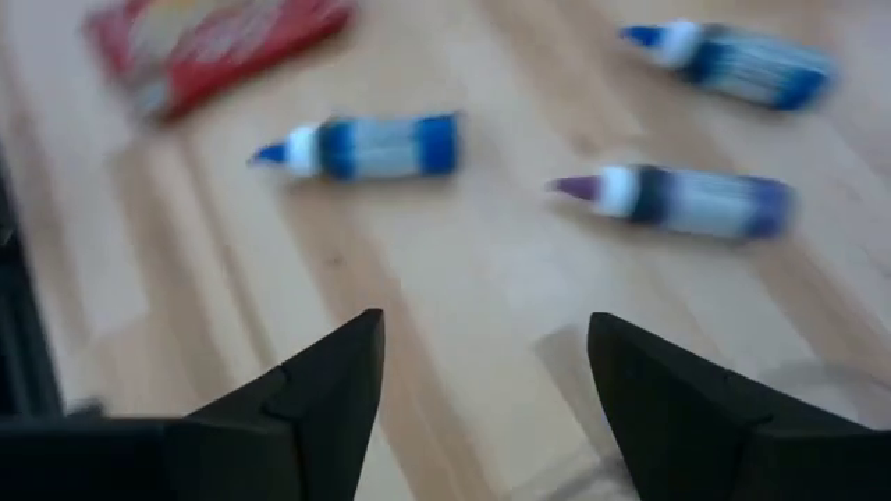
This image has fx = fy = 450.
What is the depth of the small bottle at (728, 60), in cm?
25.9
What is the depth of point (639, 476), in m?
0.084
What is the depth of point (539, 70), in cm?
30.3
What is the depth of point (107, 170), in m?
0.278
